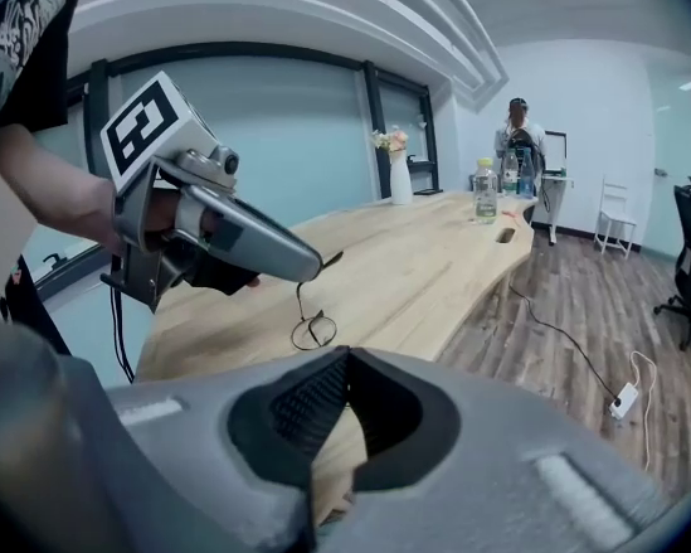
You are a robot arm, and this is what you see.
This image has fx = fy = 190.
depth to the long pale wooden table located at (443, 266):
30.0 centimeters
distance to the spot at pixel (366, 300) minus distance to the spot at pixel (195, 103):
-26.6 centimeters
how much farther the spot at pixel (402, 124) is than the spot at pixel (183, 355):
113.9 centimeters
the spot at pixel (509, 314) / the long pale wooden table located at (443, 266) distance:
143.5 centimeters
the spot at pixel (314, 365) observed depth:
8.4 centimeters
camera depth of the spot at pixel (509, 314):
119.9 centimeters
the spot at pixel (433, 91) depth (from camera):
133.2 centimeters
